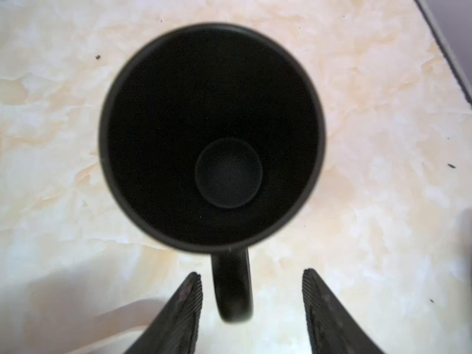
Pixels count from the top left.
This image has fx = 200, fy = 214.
Gripper aimed at the black mug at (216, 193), within 5.1 centimeters?

yes

I need the approach-axis distance from the fingertips to the black mug. Measure in centimeters. Just the number.

7.9

